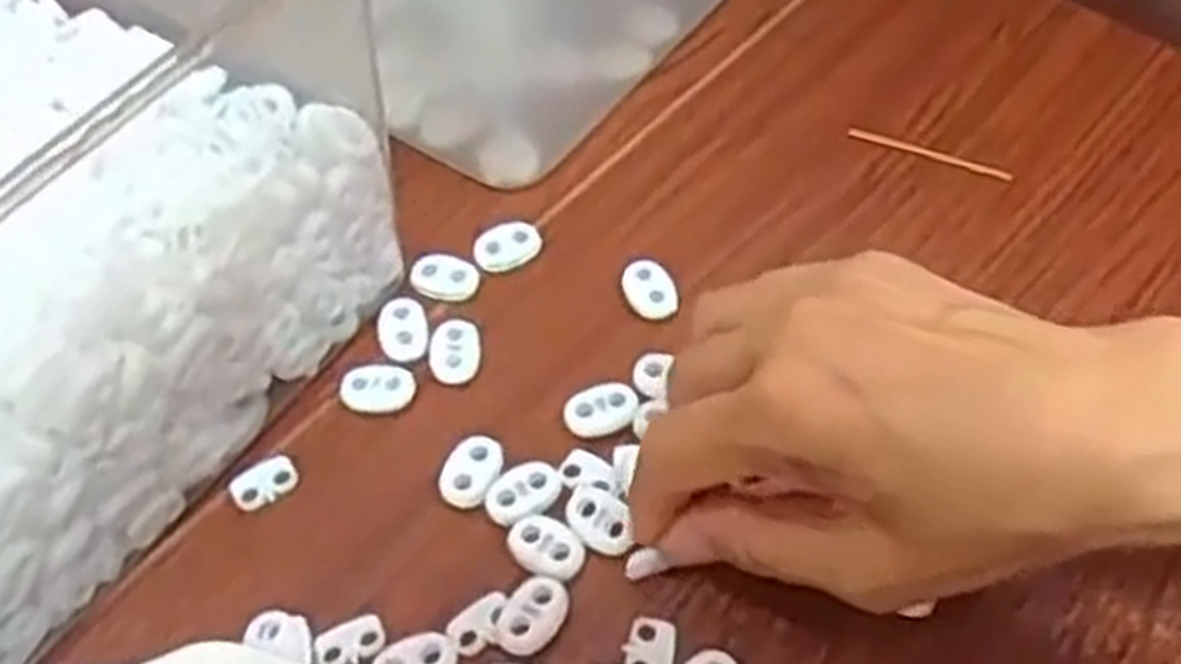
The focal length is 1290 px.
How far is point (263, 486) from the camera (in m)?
0.38
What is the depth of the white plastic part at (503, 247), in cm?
43.3
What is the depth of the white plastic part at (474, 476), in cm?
37.8
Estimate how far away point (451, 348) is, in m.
0.41
